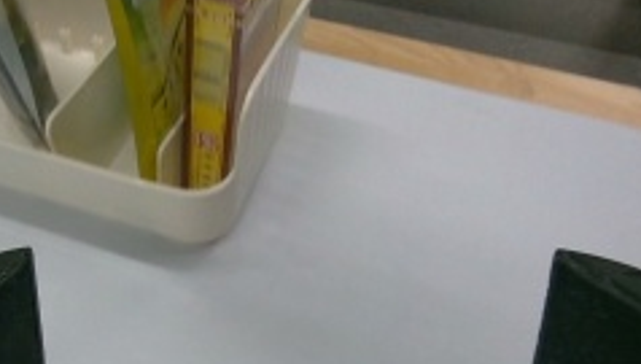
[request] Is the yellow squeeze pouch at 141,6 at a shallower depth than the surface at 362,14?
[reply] Yes.
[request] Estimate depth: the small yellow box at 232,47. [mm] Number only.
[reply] 230
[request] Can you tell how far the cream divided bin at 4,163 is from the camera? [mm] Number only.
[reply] 269
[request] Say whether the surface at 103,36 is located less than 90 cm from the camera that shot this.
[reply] Yes.
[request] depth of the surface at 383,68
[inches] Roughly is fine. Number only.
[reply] 16
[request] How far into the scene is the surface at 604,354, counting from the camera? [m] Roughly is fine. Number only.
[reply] 0.09
